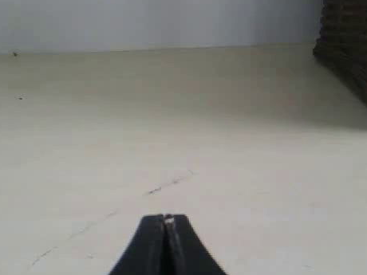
camera depth of the point at (37,225) ... 35.0 centimetres.
sensor-to-point at (16,51) distance ... 67.5 centimetres.
distance camera to the point at (154,194) ... 38.5 centimetres.
